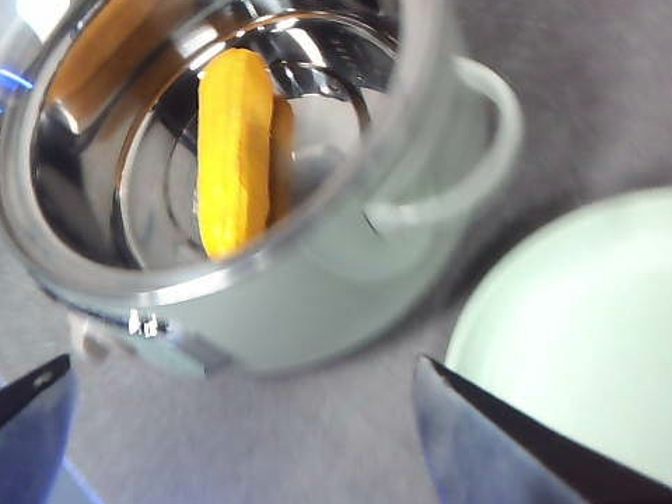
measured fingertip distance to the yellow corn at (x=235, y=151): 20.8 centimetres
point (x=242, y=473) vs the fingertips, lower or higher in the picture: lower
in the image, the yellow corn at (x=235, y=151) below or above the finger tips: above
